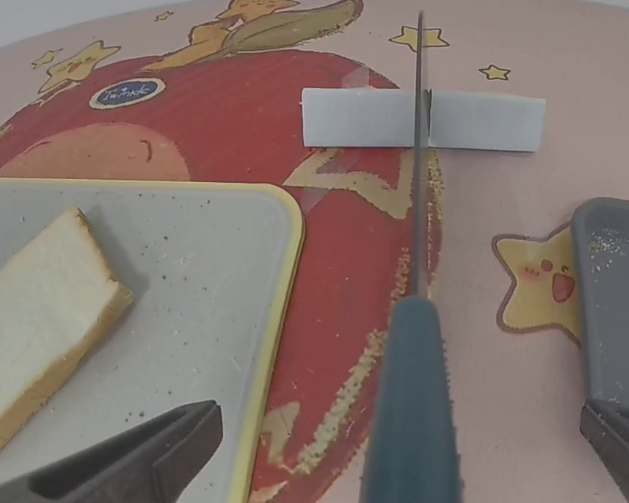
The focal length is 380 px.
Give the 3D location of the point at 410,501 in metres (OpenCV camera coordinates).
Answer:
(0.013, 0.039, 0.052)

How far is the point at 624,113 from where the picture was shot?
168mm

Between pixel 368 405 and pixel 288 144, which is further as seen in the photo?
pixel 288 144

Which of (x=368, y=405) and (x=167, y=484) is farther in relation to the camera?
(x=368, y=405)

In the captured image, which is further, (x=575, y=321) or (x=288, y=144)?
(x=288, y=144)

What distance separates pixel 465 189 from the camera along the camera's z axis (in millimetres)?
158

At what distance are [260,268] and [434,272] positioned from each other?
0.220 feet

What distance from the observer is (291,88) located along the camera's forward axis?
223 mm

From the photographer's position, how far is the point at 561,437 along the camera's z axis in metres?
0.098

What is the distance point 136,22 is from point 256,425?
40.4cm

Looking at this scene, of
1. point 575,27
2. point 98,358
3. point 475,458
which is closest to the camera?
point 475,458

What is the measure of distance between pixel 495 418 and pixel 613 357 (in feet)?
0.151

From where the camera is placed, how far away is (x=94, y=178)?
209 millimetres

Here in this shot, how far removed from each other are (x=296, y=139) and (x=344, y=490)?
158 millimetres

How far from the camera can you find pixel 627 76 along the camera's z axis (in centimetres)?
18.7

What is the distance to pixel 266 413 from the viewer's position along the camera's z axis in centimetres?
12.3

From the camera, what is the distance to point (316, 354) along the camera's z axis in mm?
131

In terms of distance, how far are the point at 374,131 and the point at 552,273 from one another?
10.2 cm

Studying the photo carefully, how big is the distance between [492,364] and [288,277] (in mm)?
80

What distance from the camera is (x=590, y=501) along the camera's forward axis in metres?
0.085

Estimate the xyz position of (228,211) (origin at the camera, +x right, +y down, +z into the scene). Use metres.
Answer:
(-0.038, -0.017, 0.171)

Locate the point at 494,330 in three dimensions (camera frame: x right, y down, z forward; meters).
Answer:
(0.062, 0.029, 0.122)

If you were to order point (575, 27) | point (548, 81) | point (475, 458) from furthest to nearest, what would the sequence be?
point (575, 27)
point (548, 81)
point (475, 458)
